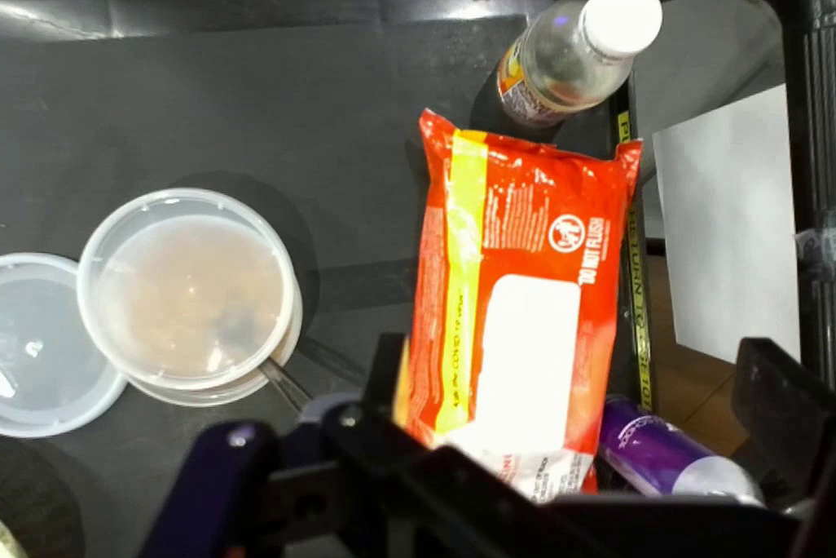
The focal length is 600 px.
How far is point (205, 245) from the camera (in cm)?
36.1
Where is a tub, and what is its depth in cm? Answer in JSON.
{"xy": [186, 293], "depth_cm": 36.5}
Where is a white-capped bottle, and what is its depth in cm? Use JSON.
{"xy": [565, 68], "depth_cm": 31.8}
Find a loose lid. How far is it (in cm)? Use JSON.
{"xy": [22, 350], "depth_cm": 38.3}
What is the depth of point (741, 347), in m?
0.158
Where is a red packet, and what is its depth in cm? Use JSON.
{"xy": [520, 301], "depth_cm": 37.5}
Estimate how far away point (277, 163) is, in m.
0.399
